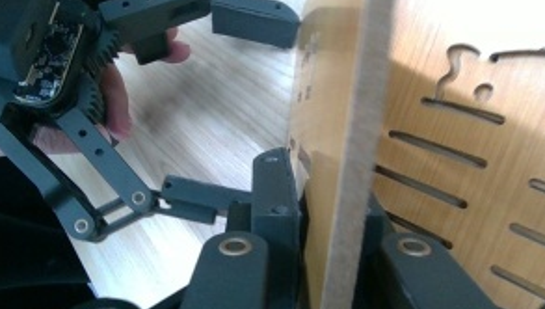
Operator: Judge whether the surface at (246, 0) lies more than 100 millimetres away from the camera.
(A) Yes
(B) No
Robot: (A)
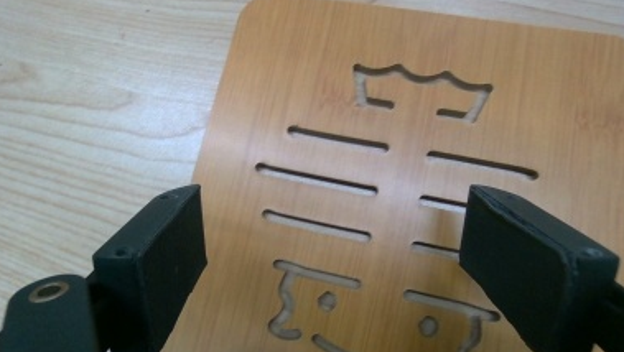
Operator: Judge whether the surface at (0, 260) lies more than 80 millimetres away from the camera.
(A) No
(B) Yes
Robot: (B)
